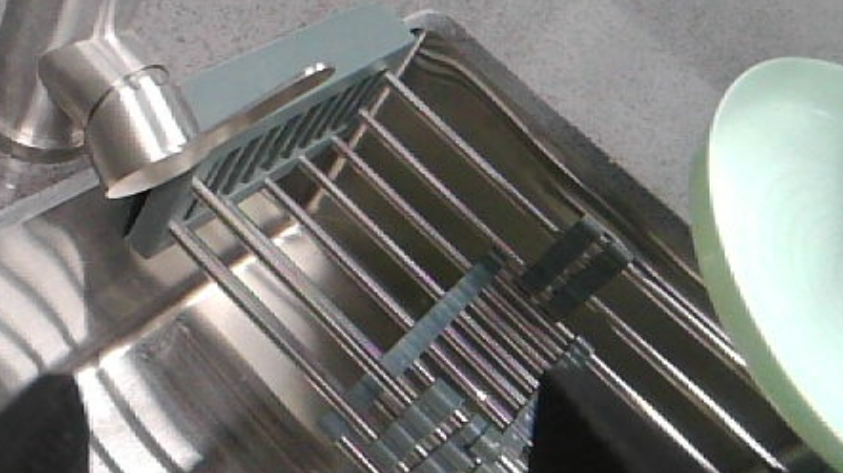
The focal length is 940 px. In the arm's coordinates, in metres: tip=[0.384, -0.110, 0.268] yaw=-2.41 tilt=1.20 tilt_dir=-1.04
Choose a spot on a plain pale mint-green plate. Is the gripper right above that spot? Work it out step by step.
Plain pale mint-green plate: pixel (822, 248)
Where the gripper would land: below the picture
Error right in the picture ≈ 0.278 m
Error up in the picture ≈ 0.198 m
Picture right, in the arm's axes = (cos(yaw), sin(yaw)) = (cos(-2.41), sin(-2.41)) = (-0.744, -0.668)
Picture up, in the arm's axes = (-sin(yaw), cos(yaw)) = (0.668, -0.744)
Move = error right · picture right + error up · picture up = 0.278 · (-0.744, -0.668) + 0.198 · (0.668, -0.744) = (-0.075, -0.333) m
Goal = tip + move = (0.384, -0.110) + (-0.075, -0.333) = (0.309, -0.443) m
Distance to move = √((-0.075)² + (-0.333)²) = 0.341 m
Lined up (within 0.02 m)? 0.341 ≥ 0.02, so no
